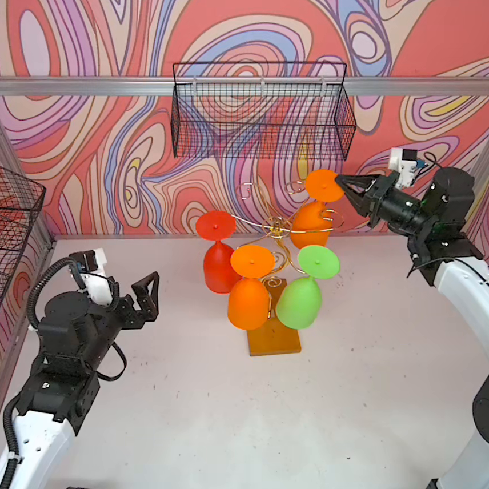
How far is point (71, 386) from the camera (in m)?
0.533
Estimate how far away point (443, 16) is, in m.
0.848
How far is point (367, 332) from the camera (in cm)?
106.2
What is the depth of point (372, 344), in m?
1.011
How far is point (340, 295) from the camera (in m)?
1.124
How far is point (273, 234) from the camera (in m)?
0.806
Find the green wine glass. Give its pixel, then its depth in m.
(298, 301), 0.800 m
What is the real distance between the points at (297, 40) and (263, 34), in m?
0.076
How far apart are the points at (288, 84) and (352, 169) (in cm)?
33.3
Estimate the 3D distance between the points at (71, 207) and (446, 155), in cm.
103.3
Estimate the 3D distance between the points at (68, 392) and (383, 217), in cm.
57.4
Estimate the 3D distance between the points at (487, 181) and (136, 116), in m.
0.923
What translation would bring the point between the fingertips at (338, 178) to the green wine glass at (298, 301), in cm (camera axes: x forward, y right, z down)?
1.5, -7.2, 23.2
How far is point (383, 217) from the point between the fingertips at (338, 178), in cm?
11.4
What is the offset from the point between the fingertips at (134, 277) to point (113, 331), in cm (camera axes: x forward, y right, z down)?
-10.6, -0.8, 8.2
